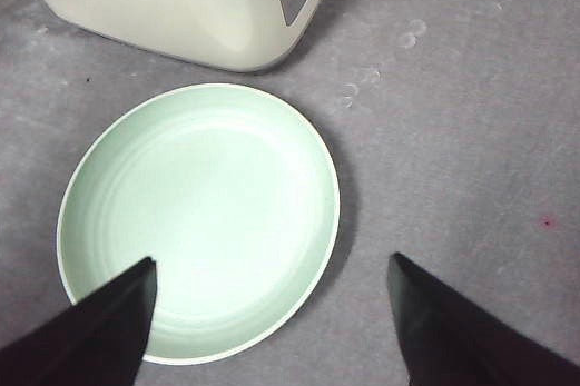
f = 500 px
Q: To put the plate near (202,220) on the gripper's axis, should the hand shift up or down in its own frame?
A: down
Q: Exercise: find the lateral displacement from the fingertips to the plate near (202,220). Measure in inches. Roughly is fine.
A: left 2 inches
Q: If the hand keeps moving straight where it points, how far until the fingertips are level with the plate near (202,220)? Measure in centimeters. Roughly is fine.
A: about 21 centimeters
